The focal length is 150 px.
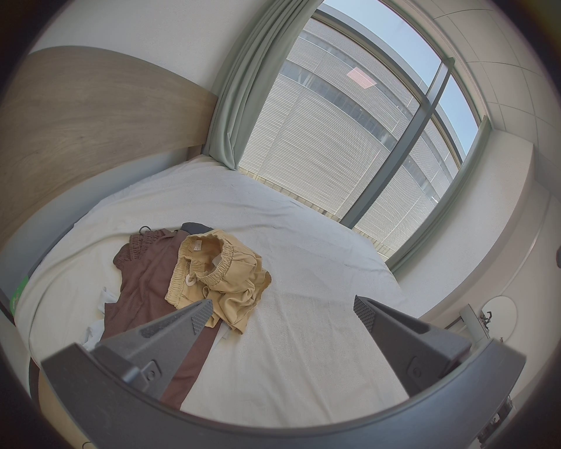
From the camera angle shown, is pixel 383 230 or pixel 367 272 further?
pixel 383 230

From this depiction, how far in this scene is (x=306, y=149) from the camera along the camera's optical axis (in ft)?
4.118

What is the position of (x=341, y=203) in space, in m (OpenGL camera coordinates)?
(0.664, 0.234, -1.568)

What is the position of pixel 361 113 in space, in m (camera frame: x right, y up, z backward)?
(0.737, 1.008, -1.081)

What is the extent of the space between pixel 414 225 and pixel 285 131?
195.9 cm

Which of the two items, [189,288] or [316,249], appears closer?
[189,288]

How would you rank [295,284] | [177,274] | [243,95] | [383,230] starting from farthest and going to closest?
[383,230]
[243,95]
[295,284]
[177,274]

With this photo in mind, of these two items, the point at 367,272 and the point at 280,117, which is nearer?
the point at 367,272

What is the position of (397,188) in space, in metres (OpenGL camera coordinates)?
(1.274, 0.395, -1.362)

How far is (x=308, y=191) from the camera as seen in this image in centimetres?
147.9

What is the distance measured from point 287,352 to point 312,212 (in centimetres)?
112.6

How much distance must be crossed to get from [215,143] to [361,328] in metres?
1.410

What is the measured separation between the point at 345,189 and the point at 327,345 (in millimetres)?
1428

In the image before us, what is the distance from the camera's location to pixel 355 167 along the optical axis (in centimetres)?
136.2

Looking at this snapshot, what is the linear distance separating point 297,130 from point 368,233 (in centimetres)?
138.0

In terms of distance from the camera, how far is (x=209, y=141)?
1022 mm

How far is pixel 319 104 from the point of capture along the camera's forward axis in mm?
1043

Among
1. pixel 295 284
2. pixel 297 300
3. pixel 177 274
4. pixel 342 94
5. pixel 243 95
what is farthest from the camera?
pixel 342 94

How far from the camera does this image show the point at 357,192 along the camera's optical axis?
1.507m

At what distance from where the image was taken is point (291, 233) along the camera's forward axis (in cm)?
83.5

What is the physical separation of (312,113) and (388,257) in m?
2.036

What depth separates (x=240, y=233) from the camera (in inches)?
24.21

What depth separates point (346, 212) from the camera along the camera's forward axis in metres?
1.637
